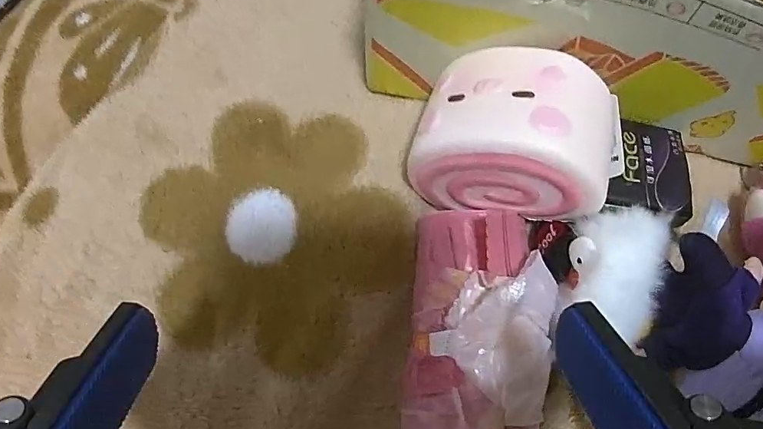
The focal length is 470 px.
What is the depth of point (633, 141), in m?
0.193
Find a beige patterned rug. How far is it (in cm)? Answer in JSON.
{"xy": [182, 69], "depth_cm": 23.4}
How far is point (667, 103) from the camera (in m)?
0.183
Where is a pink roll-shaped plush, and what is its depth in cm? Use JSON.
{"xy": [518, 128], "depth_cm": 15.0}
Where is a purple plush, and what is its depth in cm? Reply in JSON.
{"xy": [728, 349], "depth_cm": 12.6}
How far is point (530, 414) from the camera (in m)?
0.141
